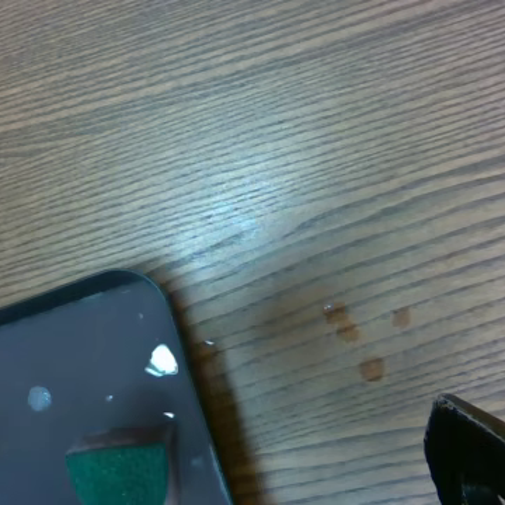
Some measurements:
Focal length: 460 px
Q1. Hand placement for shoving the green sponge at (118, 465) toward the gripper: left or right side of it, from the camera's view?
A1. left

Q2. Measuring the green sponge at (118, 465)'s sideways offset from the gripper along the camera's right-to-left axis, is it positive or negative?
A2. positive

